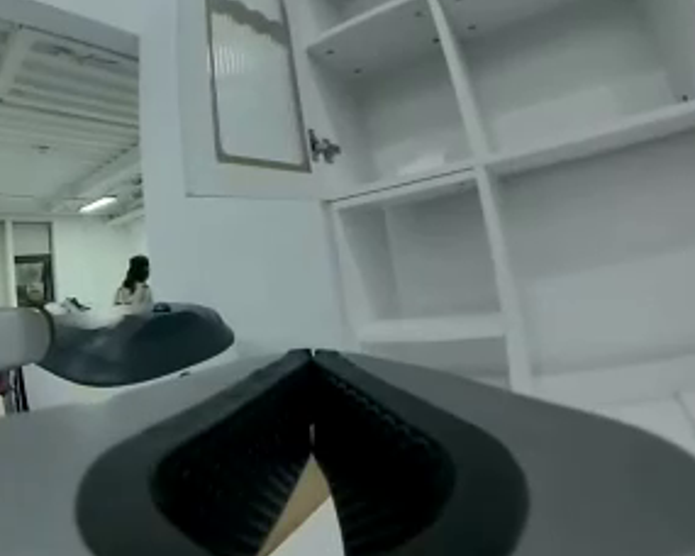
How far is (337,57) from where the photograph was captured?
0.706 meters

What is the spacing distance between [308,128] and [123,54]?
1761 mm

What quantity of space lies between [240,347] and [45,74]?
2.425 metres

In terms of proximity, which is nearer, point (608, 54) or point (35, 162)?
point (608, 54)

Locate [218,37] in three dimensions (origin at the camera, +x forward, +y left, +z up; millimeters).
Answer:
(448, 193, 353)

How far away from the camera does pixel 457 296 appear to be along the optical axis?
2.706ft

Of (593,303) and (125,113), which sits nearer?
(593,303)

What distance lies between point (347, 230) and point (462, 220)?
0.879 ft

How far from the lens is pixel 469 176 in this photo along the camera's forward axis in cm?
54.5

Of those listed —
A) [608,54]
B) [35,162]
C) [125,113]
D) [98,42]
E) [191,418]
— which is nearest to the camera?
[191,418]

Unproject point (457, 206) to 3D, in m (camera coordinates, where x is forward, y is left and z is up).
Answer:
(0.791, -0.243, 0.151)

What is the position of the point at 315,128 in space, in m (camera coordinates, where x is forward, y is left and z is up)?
(0.658, 0.058, 0.284)

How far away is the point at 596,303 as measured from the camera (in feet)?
2.282

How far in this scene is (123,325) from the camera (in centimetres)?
76.0

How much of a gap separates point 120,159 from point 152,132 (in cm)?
305.8

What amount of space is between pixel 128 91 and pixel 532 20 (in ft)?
9.443

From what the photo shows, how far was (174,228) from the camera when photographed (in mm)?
1358

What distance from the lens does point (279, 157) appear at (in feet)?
1.821

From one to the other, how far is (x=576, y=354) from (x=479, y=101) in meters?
0.575

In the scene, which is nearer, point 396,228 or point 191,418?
point 191,418

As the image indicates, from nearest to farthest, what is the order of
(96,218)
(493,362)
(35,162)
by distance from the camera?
(493,362) → (35,162) → (96,218)

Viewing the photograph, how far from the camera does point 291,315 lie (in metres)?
1.093

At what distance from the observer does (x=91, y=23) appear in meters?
1.237
